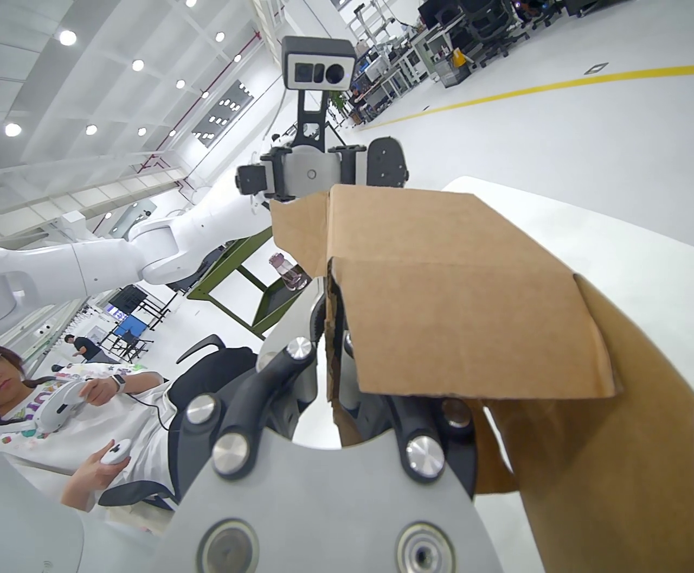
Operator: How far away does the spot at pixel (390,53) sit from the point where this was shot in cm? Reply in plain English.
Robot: The z-distance from the camera to the spot at pixel (390,53) is 308.9 cm.
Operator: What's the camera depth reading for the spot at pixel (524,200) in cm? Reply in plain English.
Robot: Measured from the camera, the spot at pixel (524,200) is 37.8 cm away.
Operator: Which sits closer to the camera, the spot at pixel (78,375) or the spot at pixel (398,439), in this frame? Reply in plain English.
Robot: In this photo, of the spot at pixel (78,375) and the spot at pixel (398,439), the one closer to the camera is the spot at pixel (398,439).
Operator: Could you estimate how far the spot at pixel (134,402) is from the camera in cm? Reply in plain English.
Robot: Measured from the camera, the spot at pixel (134,402) is 74.2 cm away.
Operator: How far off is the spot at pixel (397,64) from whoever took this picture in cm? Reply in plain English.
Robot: From the lens, the spot at pixel (397,64) is about 310.3 cm away.
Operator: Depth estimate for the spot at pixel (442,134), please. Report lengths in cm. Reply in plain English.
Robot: The camera sees the spot at pixel (442,134) at a depth of 199.8 cm.
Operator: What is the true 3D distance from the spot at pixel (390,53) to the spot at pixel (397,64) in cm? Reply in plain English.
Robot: The Euclidean distance from the spot at pixel (390,53) to the spot at pixel (397,64) measures 16.9 cm.
